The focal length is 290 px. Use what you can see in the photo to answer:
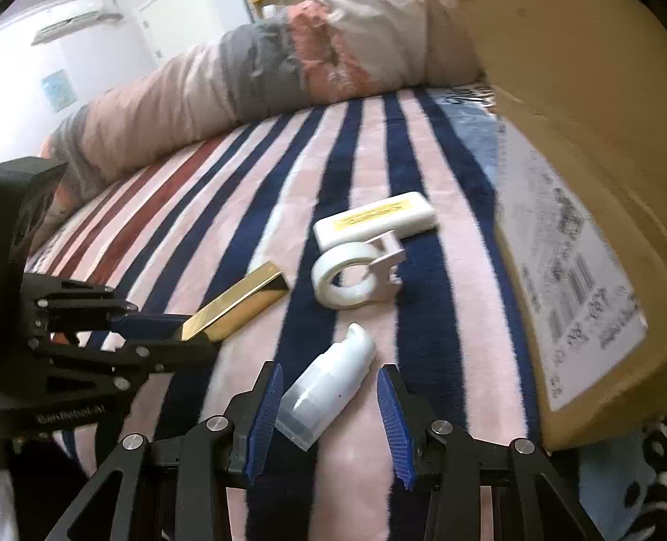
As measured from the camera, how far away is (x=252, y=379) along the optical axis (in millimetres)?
147

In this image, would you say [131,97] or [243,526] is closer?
[243,526]

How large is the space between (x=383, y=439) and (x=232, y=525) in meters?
0.088

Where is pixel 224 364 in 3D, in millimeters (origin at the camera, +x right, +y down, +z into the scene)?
(-66, 56, 158)

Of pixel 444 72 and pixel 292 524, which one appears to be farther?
pixel 444 72

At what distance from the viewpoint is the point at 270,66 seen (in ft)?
1.450

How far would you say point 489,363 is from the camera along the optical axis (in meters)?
0.124

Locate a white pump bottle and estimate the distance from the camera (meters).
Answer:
(331, 383), 0.108 meters

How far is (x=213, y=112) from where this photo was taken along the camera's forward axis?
19.52 inches

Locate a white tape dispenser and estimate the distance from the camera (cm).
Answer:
[356, 275], 18.3 cm

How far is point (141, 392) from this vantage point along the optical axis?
15.2cm

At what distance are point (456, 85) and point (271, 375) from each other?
655 mm

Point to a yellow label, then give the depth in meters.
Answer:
(375, 219), 0.195 meters

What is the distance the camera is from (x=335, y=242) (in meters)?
0.191

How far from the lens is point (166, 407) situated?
14.2 cm

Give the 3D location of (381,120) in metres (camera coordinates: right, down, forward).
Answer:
(0.072, -0.225, 0.386)

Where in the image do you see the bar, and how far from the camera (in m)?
[237, 301], 0.169 m

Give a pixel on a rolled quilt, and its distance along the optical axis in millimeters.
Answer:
(256, 76), 451 millimeters

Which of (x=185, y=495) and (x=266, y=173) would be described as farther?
(x=266, y=173)

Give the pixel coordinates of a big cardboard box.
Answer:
[584,189]

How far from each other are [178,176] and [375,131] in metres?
0.338

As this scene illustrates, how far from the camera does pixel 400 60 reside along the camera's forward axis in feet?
1.407

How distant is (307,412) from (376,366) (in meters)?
0.047
